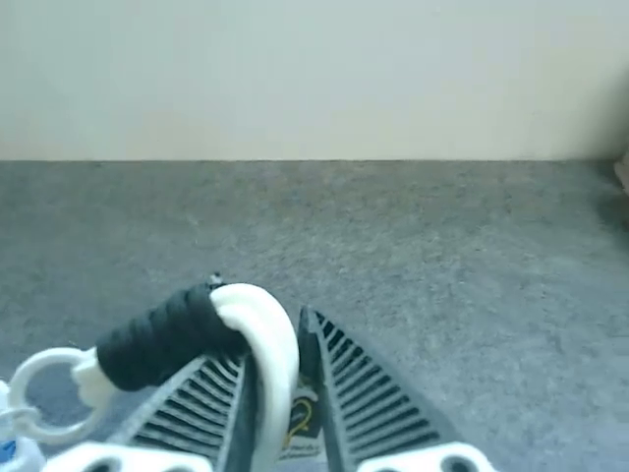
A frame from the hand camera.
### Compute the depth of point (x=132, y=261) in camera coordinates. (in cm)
~39.7 centimetres

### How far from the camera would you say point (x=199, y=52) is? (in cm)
~39.9 centimetres

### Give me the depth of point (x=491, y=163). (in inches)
~18.8 inches

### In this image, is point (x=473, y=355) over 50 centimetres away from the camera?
no

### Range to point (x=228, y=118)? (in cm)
~45.1 centimetres

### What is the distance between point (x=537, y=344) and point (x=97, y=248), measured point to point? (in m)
~0.382 metres

